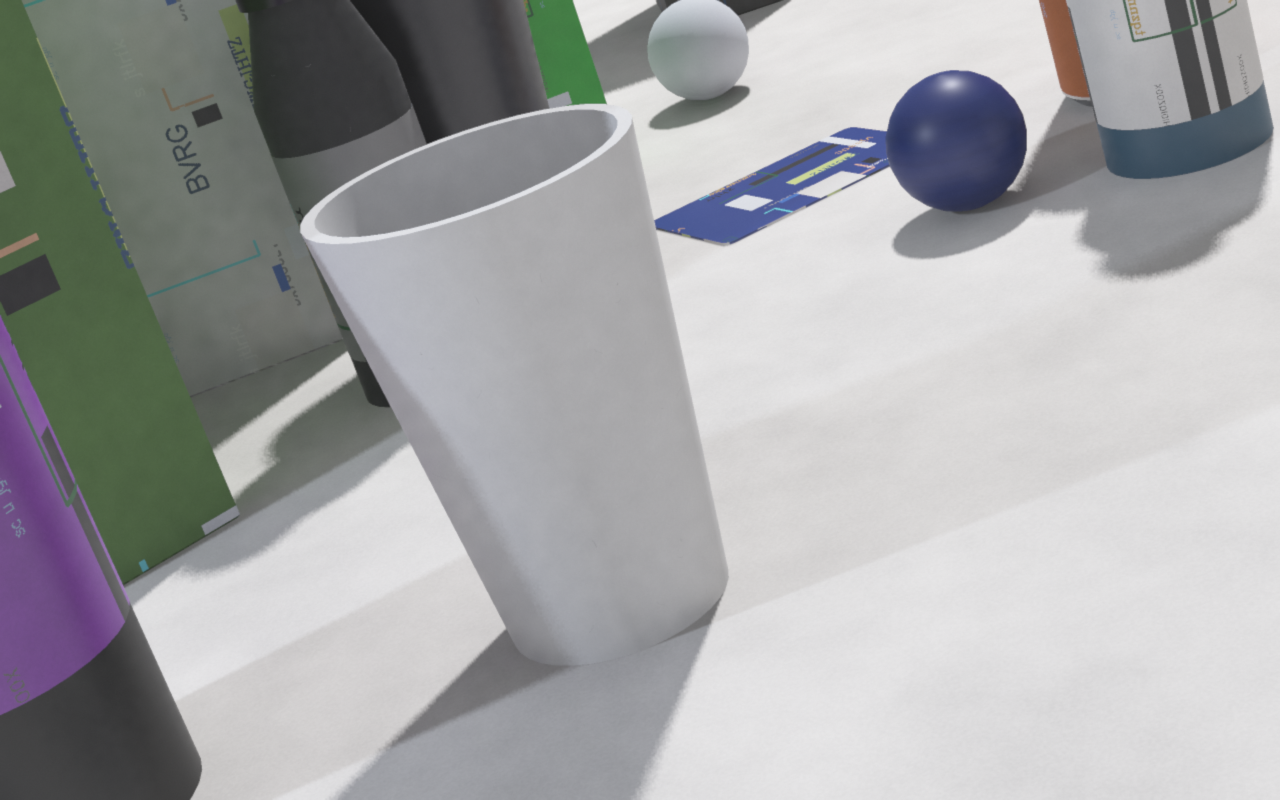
camera-to-ball at pixel (x=698, y=49) distance - 32.3 in.
camera-to-cup at pixel (x=537, y=372) distance - 16.2 in.
camera-to-surface at (x=541, y=523) distance - 16.8 in.
camera-to-card at pixel (x=781, y=188) distance - 27.7 in.
camera-to-surface at (x=115, y=692) distance - 16.8 in.
camera-to-surface at (x=604, y=275) distance - 16.2 in.
the surface at (x=207, y=147) distance from lens - 26.5 in.
